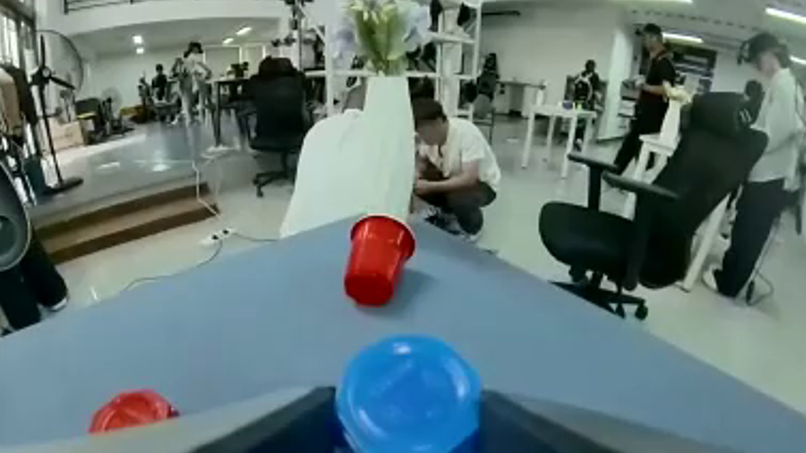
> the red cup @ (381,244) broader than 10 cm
no
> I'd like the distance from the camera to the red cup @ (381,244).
32.5 cm
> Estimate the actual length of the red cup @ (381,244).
9.2 cm
